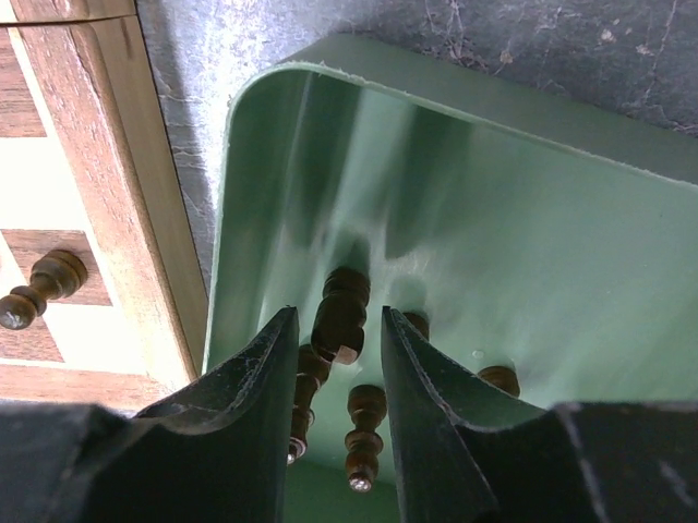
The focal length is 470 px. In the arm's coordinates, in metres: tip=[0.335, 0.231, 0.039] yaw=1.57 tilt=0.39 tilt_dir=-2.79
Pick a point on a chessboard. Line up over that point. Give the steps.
Chessboard: pixel (29, 171)
Going straight down, the gripper lands at: (338, 317)
Offset right in the image ≈ -0.091 m
Offset up in the image ≈ 0.045 m
Image right, in the arm's axes = (cos(yaw), sin(yaw)) = (cos(1.57), sin(1.57)) = (0.001, 1.000)
Image up, in the arm's axes = (-sin(yaw), cos(yaw)) = (-1.000, 0.001)
Move = offset right × image right + offset up × image up = -0.091 × (0.001, 1.000) + 0.045 × (-1.000, 0.001) = (-0.045, -0.091) m
Target = tip + move = (0.335, 0.231) + (-0.045, -0.091) = (0.290, 0.140) m
Length of the move = √((-0.045)² + (-0.091)²) = 0.102 m
Lined up to begin with (within 0.02 m)? 0.102 ≥ 0.02, so no
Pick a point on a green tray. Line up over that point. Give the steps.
Green tray: pixel (589, 240)
Going straight down, the gripper lands at: (338, 317)
Offset right in the image ≈ 0.080 m
Offset up in the image ≈ 0.019 m
Image right, in the arm's axes = (cos(yaw), sin(yaw)) = (cos(1.57), sin(1.57)) = (0.001, 1.000)
Image up, in the arm's axes = (-sin(yaw), cos(yaw)) = (-1.000, 0.001)
Move = offset right × image right + offset up × image up = 0.080 × (0.001, 1.000) + 0.019 × (-1.000, 0.001) = (-0.019, 0.080) m
Target = tip + move = (0.335, 0.231) + (-0.019, 0.080) = (0.316, 0.311) m
Length of the move = √((-0.019)² + 0.080²) = 0.082 m
Lined up to begin with (within 0.02 m)? 0.082 ≥ 0.02, so no
